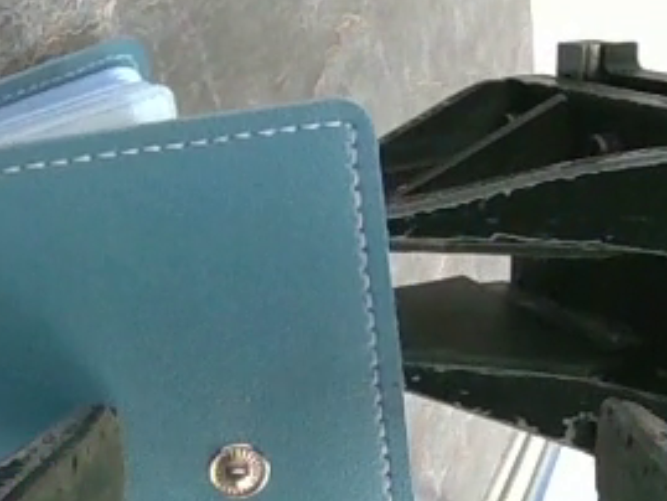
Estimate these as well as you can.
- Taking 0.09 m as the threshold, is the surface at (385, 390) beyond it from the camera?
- yes
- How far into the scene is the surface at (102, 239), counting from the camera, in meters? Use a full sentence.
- The estimated depth of the surface at (102, 239) from the camera is 0.14 m.
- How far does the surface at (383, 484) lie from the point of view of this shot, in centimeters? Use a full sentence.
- Relative to the camera, the surface at (383, 484) sits at a depth of 16 cm.
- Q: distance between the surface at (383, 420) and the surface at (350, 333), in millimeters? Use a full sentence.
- The direct distance between the surface at (383, 420) and the surface at (350, 333) works out to 14 mm.
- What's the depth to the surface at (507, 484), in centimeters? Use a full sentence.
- The z-distance from the camera to the surface at (507, 484) is 56 cm.
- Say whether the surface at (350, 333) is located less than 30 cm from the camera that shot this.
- yes
